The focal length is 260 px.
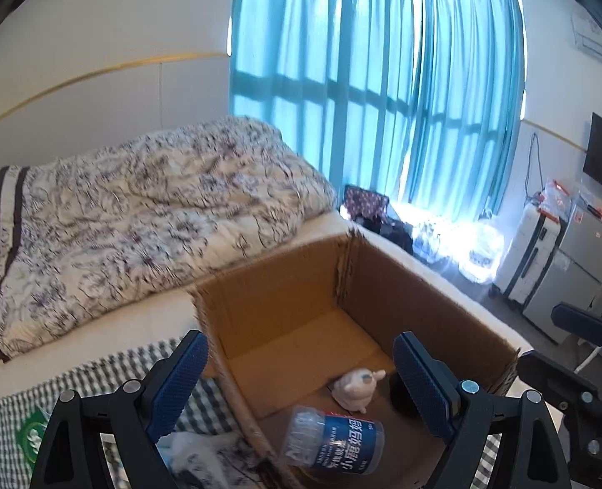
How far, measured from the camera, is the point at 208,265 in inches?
18.19

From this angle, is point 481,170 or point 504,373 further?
point 481,170

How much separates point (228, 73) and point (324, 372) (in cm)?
123.4

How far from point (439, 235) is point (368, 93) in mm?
1101

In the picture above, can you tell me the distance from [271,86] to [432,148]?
143.7cm

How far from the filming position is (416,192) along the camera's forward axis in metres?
2.129

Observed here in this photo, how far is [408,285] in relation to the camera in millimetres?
277

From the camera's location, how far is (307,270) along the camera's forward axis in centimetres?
32.5

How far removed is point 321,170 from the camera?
165.3 centimetres

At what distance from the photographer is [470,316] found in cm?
21.2

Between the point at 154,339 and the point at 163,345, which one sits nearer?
the point at 163,345

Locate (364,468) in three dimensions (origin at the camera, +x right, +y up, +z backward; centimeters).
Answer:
(5.6, -19.2, -15.4)

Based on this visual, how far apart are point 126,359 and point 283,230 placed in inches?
15.04

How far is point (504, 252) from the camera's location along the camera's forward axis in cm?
124.4

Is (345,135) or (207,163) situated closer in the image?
(207,163)

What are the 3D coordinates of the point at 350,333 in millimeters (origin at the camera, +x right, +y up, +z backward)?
(76, -132, -365)

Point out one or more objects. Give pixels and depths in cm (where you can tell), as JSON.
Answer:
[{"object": "crumpled clear wrapper", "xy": [201, 448]}, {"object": "green packet", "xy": [31, 437]}, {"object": "blue label", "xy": [331, 440], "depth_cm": 16.5}]

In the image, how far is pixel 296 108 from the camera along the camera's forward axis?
1321 mm
